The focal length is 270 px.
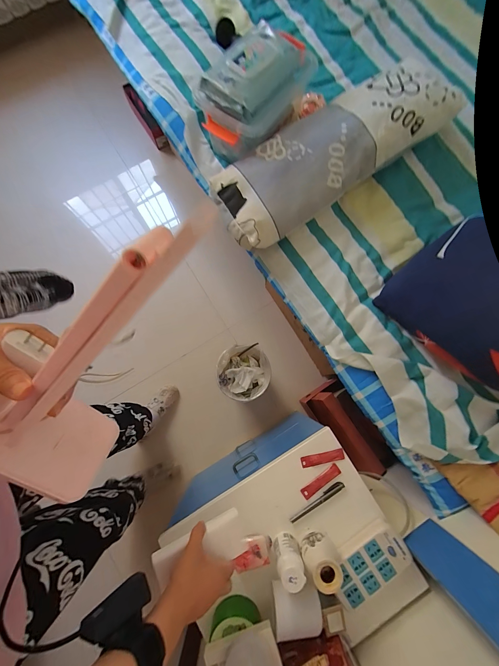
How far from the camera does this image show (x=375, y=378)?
608 mm

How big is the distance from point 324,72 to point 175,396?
1.123 m

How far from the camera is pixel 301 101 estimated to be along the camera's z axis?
708 mm

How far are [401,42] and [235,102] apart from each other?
0.633m

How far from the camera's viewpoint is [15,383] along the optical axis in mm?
213

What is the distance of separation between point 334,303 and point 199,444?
843 mm

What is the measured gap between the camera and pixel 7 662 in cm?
33.9

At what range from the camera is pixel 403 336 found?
1.955 ft

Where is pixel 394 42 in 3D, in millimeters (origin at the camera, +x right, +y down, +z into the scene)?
(429, -858, 786)

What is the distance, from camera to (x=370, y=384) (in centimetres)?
61.1

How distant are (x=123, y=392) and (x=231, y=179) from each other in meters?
0.858

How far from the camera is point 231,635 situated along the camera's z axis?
0.484 metres

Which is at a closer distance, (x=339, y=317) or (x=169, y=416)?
(x=339, y=317)

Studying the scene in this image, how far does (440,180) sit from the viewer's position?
0.695 meters

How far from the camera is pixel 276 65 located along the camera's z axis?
0.576 metres

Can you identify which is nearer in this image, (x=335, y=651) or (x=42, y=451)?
(x=42, y=451)

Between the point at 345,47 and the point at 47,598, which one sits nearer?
the point at 47,598

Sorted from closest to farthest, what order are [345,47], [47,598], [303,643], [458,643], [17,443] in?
1. [17,443]
2. [47,598]
3. [458,643]
4. [303,643]
5. [345,47]

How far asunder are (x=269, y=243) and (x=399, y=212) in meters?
0.343

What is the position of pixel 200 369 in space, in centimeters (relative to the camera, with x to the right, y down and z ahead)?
(-21.3, 16.2, 116.6)

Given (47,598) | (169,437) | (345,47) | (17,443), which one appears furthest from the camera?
(169,437)

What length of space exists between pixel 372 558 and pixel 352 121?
3.065 ft

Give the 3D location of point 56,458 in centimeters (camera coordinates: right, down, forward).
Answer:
(-21.8, 14.1, 30.0)
